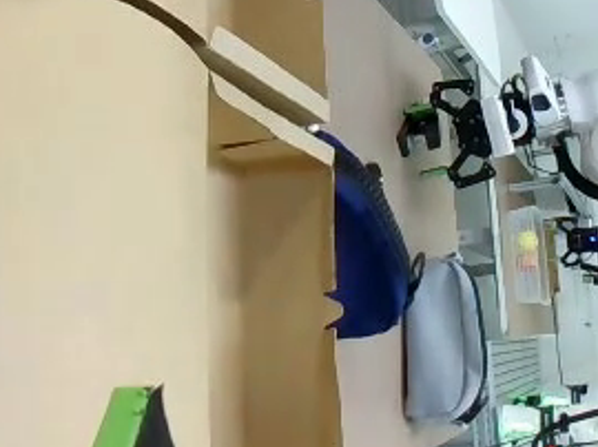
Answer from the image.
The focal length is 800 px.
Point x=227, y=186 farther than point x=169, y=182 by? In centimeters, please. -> In this image, point x=227, y=186 is behind point x=169, y=182 by roughly 23.3 centimetres.
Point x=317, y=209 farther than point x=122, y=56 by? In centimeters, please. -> In this image, point x=317, y=209 is behind point x=122, y=56 by roughly 24.8 centimetres.
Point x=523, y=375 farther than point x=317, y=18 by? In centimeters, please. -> In this image, point x=523, y=375 is behind point x=317, y=18 by roughly 188.3 centimetres.
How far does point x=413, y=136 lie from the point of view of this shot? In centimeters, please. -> Point x=413, y=136 appears at a camera distance of 109.2 centimetres.
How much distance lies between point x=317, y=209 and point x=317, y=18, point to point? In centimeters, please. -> The Euclidean distance from point x=317, y=209 to point x=317, y=18 measures 15.2 centimetres.
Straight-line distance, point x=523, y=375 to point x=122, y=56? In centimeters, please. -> The vector from point x=523, y=375 to point x=122, y=56 has a length of 236.1 centimetres.
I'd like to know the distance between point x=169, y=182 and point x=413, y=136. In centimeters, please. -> From point x=169, y=182 to point x=413, y=136 it is 73.8 centimetres.
